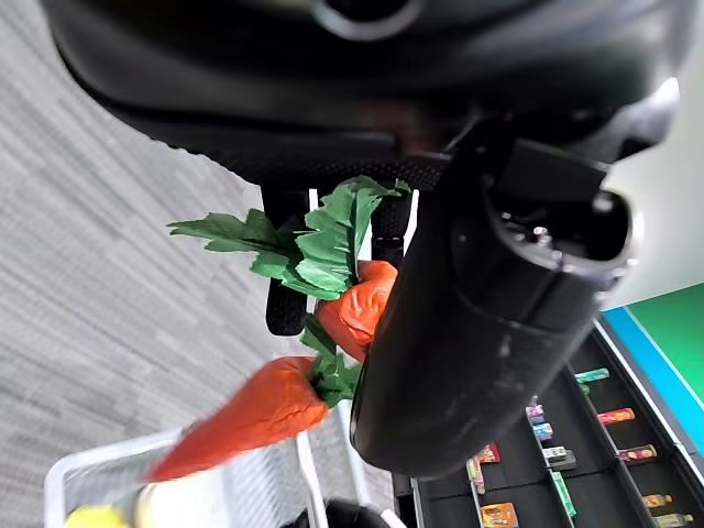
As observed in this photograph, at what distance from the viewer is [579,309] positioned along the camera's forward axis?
5.7 cm

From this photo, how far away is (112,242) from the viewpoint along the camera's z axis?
0.924 m

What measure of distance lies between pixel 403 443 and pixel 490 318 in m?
0.046

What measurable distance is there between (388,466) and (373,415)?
19 mm

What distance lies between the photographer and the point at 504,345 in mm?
61

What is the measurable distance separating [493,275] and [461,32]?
0.034 m

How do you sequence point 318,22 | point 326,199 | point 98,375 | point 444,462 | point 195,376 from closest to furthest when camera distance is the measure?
point 318,22 → point 444,462 → point 326,199 → point 98,375 → point 195,376

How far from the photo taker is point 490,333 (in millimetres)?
60

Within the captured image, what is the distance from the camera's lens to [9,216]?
2.345 feet

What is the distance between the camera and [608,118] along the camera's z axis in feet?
0.159

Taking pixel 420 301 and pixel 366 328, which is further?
pixel 366 328

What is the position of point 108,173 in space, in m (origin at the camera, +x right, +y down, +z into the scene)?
(-0.770, -0.308, 0.982)

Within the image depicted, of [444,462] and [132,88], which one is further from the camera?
[444,462]

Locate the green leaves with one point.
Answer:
[328,244]

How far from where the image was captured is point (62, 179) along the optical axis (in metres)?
0.850

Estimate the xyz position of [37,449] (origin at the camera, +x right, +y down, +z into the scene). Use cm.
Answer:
(-63.7, 32.9, 62.8)

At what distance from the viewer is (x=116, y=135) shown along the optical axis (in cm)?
105.6

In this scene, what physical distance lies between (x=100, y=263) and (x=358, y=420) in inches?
41.39
